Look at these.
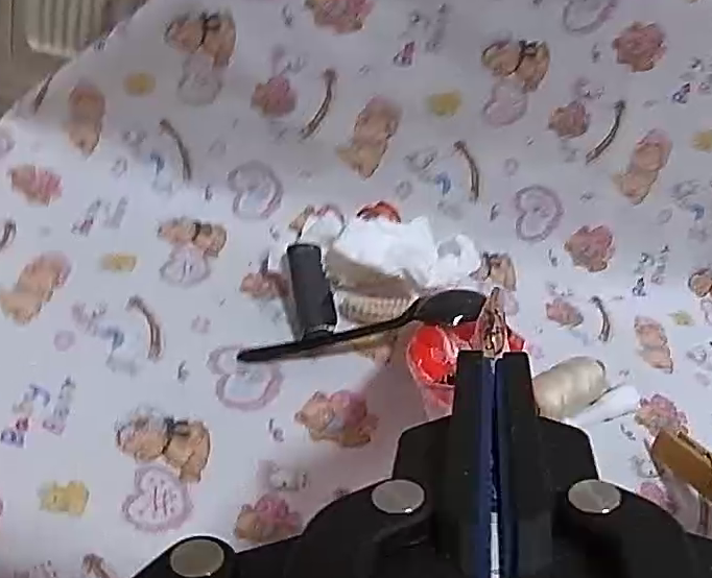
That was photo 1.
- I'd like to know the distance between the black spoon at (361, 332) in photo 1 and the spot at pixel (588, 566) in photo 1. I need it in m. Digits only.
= 0.232
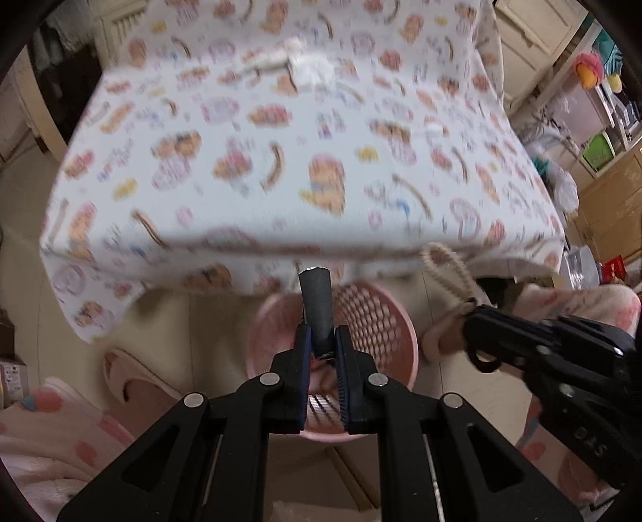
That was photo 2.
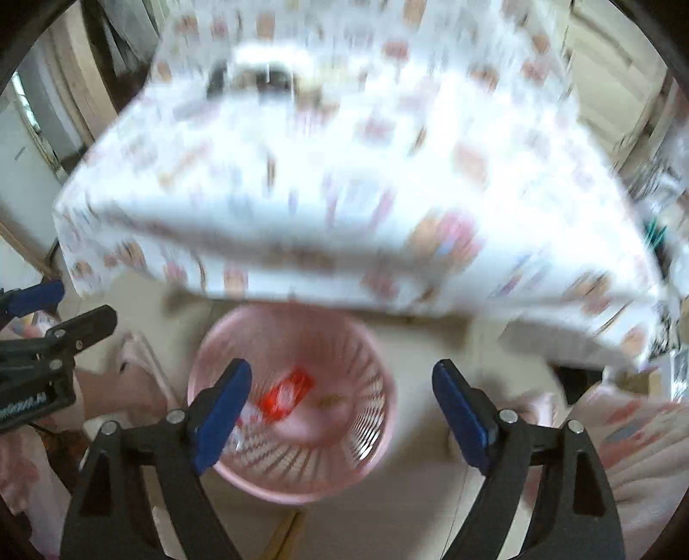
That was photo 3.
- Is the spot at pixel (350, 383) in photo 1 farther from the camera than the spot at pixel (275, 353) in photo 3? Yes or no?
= No.
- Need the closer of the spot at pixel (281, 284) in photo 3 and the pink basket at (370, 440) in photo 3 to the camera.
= spot at pixel (281, 284) in photo 3
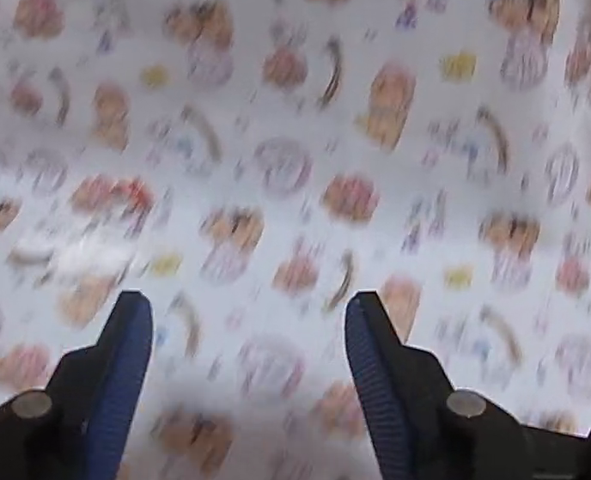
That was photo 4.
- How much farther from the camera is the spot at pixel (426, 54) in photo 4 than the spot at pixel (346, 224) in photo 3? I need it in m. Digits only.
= 0.139
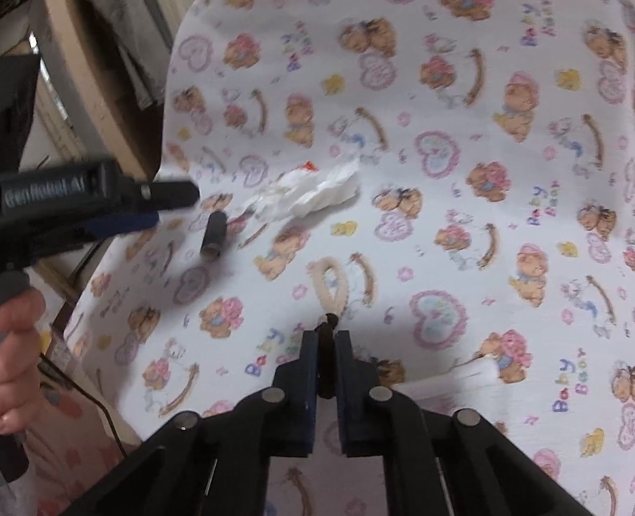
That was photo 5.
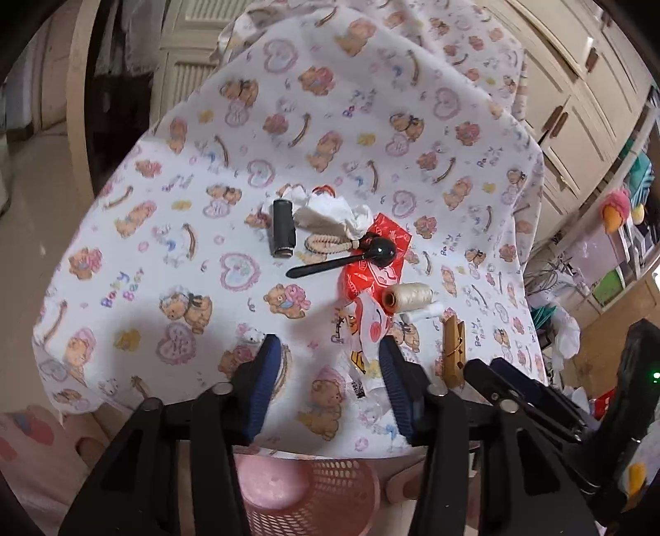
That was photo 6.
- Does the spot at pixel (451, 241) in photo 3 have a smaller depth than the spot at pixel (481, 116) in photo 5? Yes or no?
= Yes.
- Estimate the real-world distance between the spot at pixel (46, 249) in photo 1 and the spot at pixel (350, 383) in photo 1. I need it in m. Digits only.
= 0.164
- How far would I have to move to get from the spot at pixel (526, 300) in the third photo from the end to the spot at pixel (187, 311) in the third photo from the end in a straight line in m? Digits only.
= 0.187
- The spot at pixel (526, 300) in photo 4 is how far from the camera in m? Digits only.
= 0.278
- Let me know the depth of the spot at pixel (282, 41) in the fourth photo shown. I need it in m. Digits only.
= 0.256
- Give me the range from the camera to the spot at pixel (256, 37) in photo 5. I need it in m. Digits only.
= 0.164
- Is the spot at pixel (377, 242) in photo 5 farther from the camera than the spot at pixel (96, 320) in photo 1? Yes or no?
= No.
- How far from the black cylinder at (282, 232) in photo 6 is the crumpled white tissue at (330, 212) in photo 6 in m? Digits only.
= 0.053
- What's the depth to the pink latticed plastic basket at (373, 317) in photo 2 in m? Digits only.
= 0.409
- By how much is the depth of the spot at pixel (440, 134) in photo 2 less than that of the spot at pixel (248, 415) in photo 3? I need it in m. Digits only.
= 0.176
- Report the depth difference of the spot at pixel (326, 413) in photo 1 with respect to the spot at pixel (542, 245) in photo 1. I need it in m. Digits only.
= -0.112
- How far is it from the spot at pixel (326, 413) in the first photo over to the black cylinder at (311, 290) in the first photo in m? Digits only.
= 0.059
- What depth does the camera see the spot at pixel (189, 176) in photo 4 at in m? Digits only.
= 0.320
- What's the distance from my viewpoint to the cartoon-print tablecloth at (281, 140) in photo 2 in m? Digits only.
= 0.150
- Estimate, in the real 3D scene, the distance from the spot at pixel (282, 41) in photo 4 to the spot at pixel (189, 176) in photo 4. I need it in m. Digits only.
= 0.108
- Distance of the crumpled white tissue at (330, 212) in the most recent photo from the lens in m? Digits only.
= 0.225
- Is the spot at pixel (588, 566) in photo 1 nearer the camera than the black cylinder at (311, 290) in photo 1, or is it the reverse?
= spot at pixel (588, 566) in photo 1
